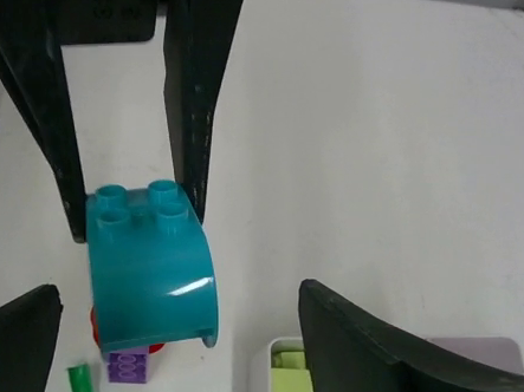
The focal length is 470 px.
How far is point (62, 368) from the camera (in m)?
0.384
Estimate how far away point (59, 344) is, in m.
0.391
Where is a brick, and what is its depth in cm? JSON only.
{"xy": [151, 272], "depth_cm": 12.2}
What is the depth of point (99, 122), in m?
0.472
